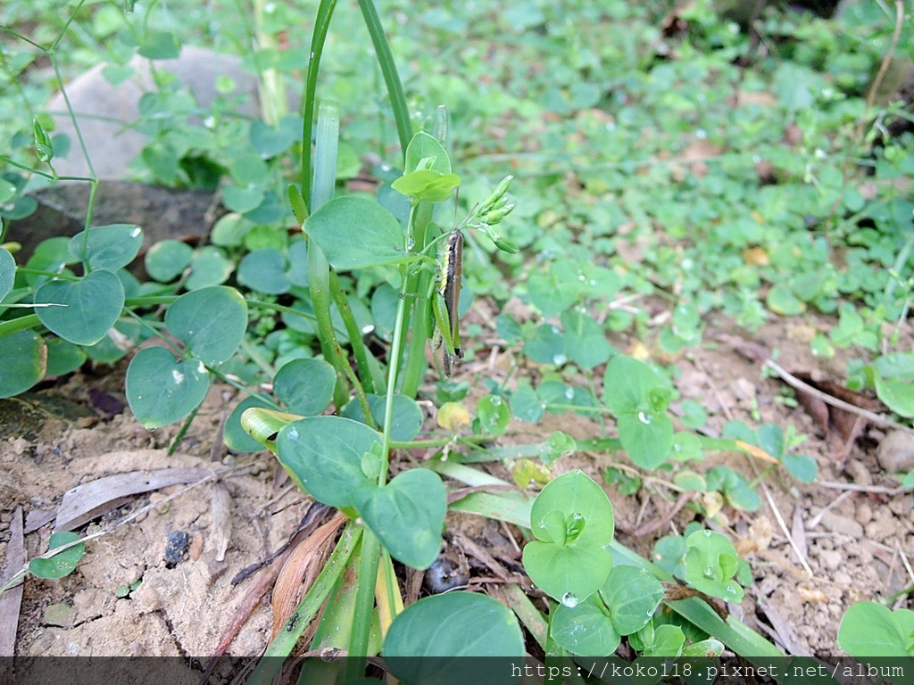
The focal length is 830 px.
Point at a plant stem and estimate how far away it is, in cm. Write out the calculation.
Pixel: (363, 605)
Opposite edges: (353, 680), (372, 533)
Size in the image = √((372 − 353)² + (680 − 533)²) = 148 px
Real size ≈ 3.0 cm
Distance = focal length × real size / size in the image = 830 × 3.0 / 148 = 16.8 cm
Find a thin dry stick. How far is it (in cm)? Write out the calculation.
Pixel: (786, 531)
Opposite edges: (761, 484), (811, 577)
Size in the image = √((811 − 761)² + (577 − 484)²) = 106 px
Real size ≈ 2.8 cm
Distance = focal length × real size / size in the image = 830 × 2.8 / 106 = 21.9 cm
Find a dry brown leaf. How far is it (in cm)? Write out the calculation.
Pixel: (116, 493)
Opposite edges: (58, 514), (211, 471)
Size in the image = √((211 − 58)² + (514 − 471)²) = 159 px
Real size ≈ 3.7 cm
Distance = focal length × real size / size in the image = 830 × 3.7 / 159 = 19.3 cm
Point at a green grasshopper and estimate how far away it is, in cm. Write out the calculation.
Pixel: (450, 301)
Opposite edges: (446, 375), (455, 227)
Size in the image = √((455 − 446)² + (375 − 227)²) = 148 px
Real size ≈ 3.1 cm
Distance = focal length × real size / size in the image = 830 × 3.1 / 148 = 17.4 cm
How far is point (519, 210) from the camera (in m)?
0.30
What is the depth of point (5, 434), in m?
0.20
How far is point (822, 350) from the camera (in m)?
0.27
